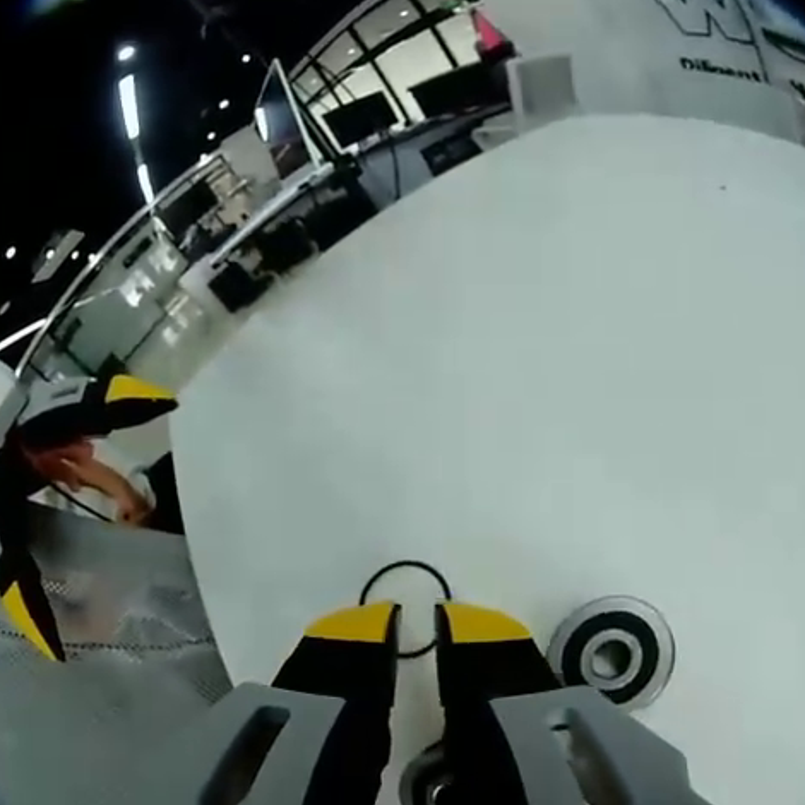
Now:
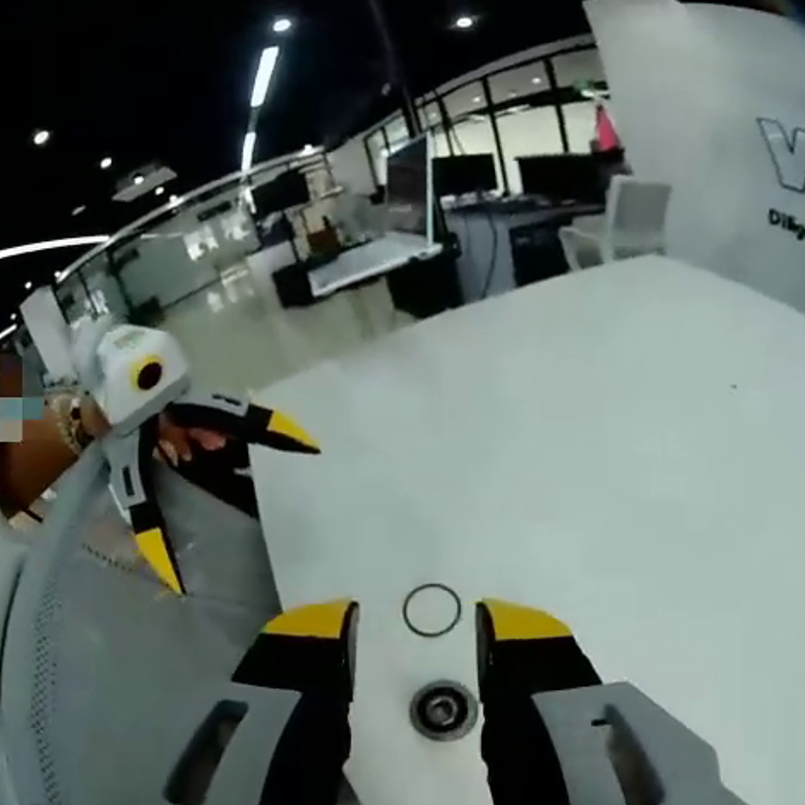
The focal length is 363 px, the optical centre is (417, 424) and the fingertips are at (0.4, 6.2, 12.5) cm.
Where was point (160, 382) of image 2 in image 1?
out of view
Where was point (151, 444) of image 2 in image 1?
[30, 487]
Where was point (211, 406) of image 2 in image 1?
[51, 409]
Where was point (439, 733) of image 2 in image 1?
out of view
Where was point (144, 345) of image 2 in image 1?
out of view
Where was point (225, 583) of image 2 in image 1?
[155, 623]
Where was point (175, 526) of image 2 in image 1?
[60, 573]
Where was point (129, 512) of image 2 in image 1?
out of view
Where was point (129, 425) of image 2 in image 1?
out of view
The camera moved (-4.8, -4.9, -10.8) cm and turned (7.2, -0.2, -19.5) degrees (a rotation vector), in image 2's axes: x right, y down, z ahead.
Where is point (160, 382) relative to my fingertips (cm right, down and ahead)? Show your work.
In image 1: out of view, so can't triangulate
Depth ≈ 20.9 cm
Right of the camera ≈ -18.3 cm
Down from the camera ≈ -3.0 cm
From the fingertips = (right, down, depth) − fingertips = (-18.3, -3.0, 20.9) − (0.4, 6.2, 12.5) = (-18.7, -9.2, 8.4) cm
Between the fingers? no
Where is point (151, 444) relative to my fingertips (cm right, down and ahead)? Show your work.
In image 1: (30, 487)
Lens distortion: too large to triangulate
Depth ≈ 23.5 cm
Right of the camera ≈ -21.5 cm
Down from the camera ≈ 1.6 cm
From the fingertips = (right, down, depth) − fingertips = (-21.5, 1.6, 23.5) − (0.4, 6.2, 12.5) = (-21.9, -4.6, 11.0) cm
Between the fingers? no
